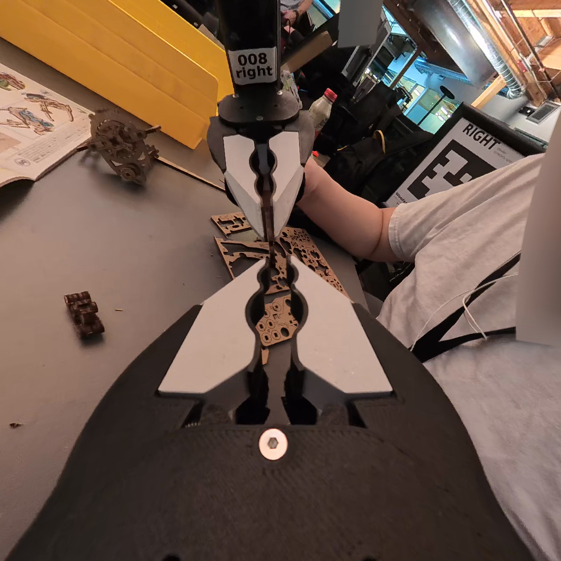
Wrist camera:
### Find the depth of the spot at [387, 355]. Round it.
about 7 cm

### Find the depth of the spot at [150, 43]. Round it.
about 27 cm

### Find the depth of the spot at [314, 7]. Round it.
about 296 cm

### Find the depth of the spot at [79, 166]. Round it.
about 23 cm

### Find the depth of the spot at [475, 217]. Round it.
about 31 cm

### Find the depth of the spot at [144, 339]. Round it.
about 17 cm

